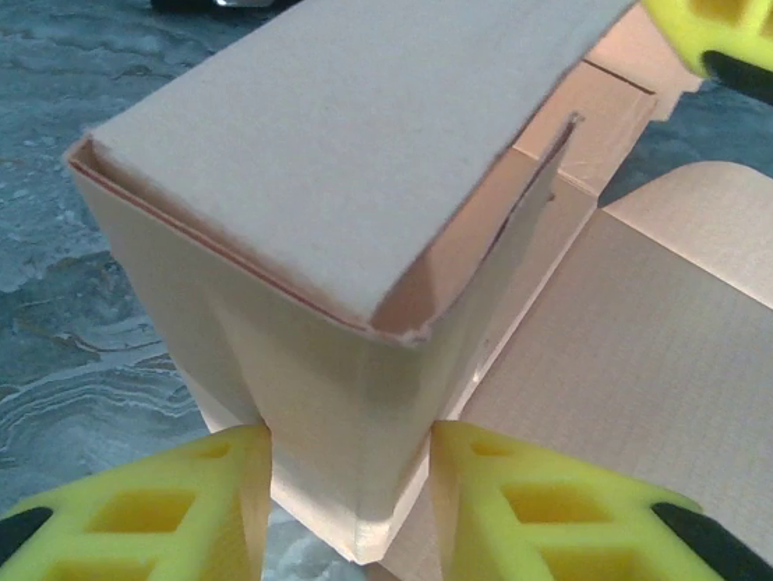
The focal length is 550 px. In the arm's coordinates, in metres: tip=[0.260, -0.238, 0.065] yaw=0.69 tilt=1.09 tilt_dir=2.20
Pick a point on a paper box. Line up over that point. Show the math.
Paper box: pixel (346, 148)
Going straight down, the gripper lands at: (346, 452)
Error right in the picture ≈ -0.007 m
Error up in the picture ≈ 0.017 m
Picture right, in the arm's axes = (cos(yaw), sin(yaw)) = (cos(0.69), sin(0.69)) = (0.771, 0.637)
Picture up, in the arm's axes = (-sin(yaw), cos(yaw)) = (-0.637, 0.771)
Move = error right × picture right + error up × picture up = -0.007 × (0.771, 0.637) + 0.017 × (-0.637, 0.771) = (-0.016, 0.009) m
New position = tip + move = (0.260, -0.238) + (-0.016, 0.009) = (0.244, -0.229) m
Length of the move = √((-0.016)² + 0.009²) = 0.018 m
Lined up to begin with (within 0.02 m)? 0.018 < 0.02, so yes
